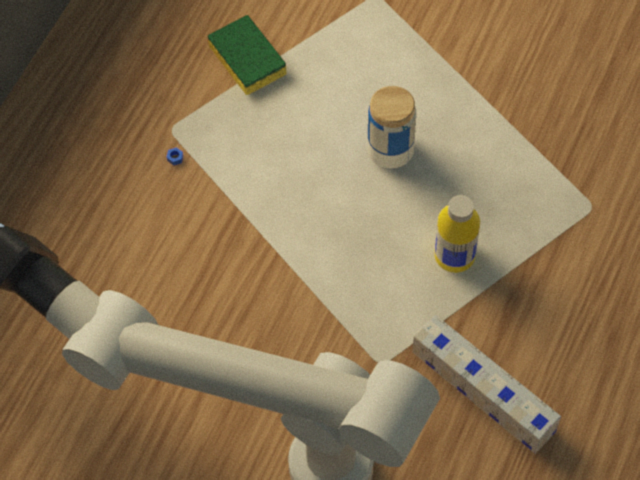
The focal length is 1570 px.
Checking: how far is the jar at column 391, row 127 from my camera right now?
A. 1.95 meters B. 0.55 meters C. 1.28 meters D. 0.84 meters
A. 1.95 meters
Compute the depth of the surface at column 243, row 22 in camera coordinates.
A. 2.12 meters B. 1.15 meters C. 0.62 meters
A. 2.12 meters
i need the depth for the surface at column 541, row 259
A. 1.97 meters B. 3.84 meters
A. 1.97 meters
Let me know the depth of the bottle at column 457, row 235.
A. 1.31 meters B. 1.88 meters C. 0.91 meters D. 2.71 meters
B. 1.88 meters
